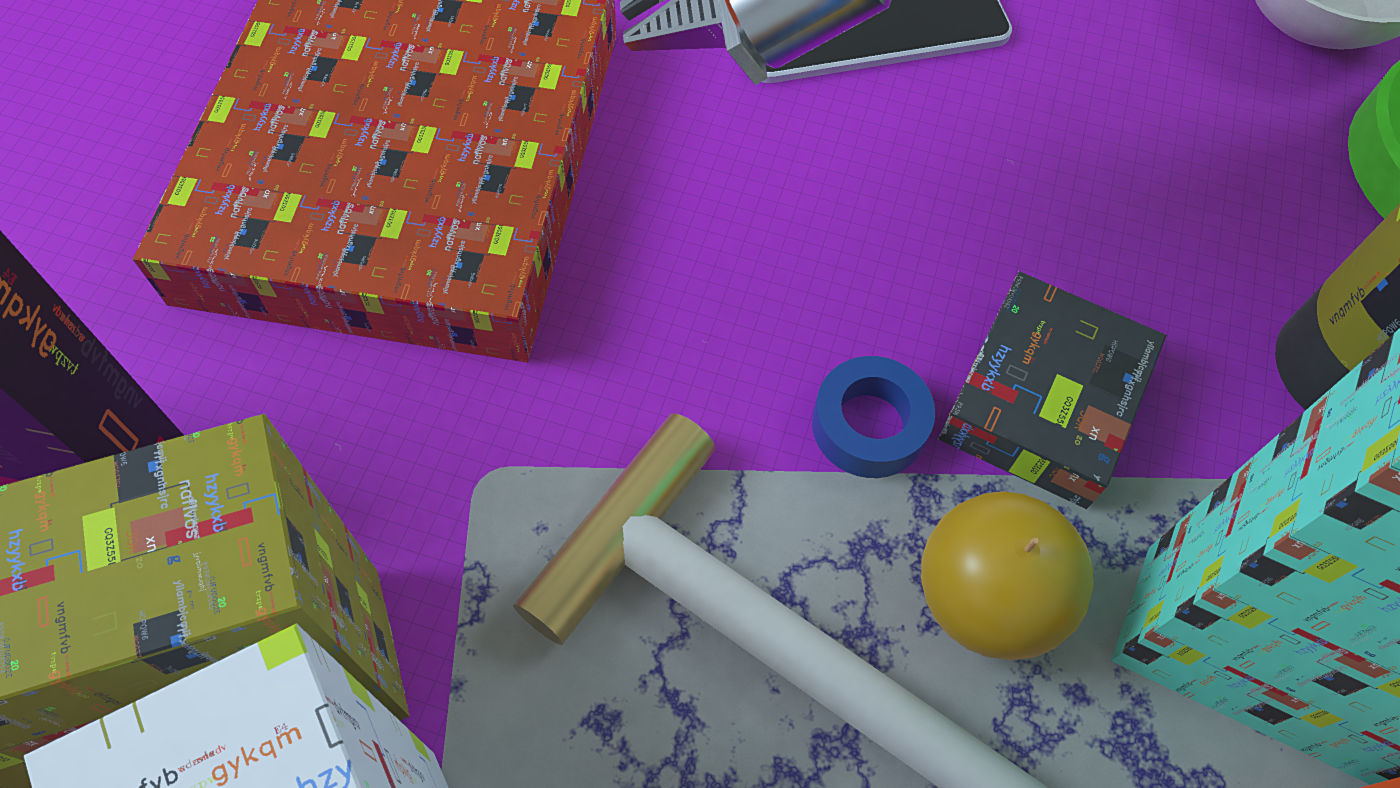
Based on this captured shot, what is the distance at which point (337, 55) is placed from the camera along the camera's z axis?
0.57 meters

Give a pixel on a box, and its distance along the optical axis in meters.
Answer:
(1054, 390), 0.505 meters

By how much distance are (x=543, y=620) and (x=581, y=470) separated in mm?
83

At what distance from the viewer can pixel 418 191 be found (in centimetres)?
53.2

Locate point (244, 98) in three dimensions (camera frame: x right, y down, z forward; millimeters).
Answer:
(-228, -148, 555)

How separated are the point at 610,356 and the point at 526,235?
7.0 cm

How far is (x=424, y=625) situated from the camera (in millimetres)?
478

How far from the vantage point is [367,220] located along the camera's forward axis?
1.718 ft

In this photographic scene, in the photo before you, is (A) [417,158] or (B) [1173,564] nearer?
(B) [1173,564]

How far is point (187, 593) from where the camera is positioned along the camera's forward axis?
321 mm

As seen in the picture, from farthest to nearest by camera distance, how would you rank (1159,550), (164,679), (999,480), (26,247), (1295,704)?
1. (26,247)
2. (999,480)
3. (1159,550)
4. (1295,704)
5. (164,679)

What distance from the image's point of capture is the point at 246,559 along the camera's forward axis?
327 millimetres

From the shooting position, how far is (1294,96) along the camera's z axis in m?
0.63

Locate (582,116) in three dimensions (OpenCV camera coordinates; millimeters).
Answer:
(-61, -144, 575)

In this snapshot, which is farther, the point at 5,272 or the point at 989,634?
the point at 989,634

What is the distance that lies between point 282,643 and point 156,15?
0.50m

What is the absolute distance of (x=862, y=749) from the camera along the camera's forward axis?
1.505 feet

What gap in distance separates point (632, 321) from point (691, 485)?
0.303 ft
